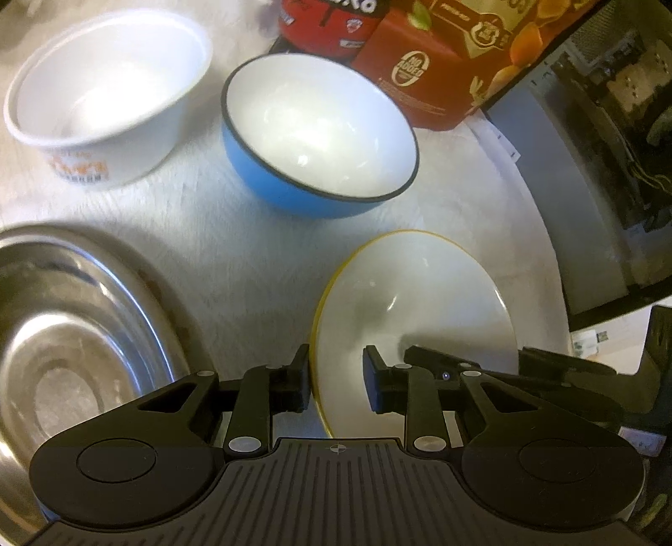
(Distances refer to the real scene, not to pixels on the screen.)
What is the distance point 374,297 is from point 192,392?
133 millimetres

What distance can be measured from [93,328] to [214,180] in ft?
0.438

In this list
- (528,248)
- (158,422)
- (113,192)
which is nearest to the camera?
(158,422)

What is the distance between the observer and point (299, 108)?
0.752 feet

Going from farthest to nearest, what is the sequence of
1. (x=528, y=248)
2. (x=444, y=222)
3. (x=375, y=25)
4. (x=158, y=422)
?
(x=528, y=248) > (x=444, y=222) > (x=375, y=25) > (x=158, y=422)

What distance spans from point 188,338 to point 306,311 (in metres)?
0.080

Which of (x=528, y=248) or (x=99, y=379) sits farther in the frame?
(x=528, y=248)

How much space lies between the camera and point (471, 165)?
1.206ft

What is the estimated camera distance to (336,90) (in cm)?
22.1

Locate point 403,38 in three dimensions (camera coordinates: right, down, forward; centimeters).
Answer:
(6.2, -22.3, 22.9)

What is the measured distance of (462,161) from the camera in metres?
0.361

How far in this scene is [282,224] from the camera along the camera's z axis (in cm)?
22.5

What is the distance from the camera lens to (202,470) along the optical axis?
49 mm

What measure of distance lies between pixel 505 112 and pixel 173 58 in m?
0.427

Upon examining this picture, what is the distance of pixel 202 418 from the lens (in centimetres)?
7.3

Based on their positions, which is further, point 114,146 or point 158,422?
point 114,146

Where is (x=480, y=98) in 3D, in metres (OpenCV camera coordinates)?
(0.177, -0.219, 0.316)

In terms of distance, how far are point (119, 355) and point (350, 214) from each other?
15.7 centimetres

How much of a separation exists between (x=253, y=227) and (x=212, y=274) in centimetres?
4.6

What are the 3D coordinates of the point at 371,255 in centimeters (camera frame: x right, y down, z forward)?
(1.9, -1.2, 17.8)

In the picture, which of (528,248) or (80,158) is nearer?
(80,158)

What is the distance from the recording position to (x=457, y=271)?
0.195 meters

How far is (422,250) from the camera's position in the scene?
7.42 inches
